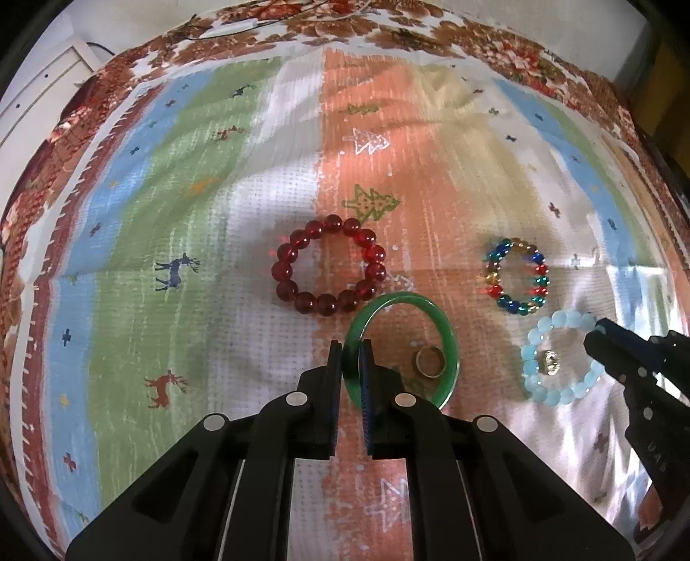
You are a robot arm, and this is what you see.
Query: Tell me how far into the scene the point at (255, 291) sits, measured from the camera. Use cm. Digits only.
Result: 15.8
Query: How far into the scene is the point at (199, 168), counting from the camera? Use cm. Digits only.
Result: 19.6
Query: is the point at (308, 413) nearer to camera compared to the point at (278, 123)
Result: yes
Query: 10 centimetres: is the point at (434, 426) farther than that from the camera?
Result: no
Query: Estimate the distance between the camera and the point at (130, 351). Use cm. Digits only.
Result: 13.2
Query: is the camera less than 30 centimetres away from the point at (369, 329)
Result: yes
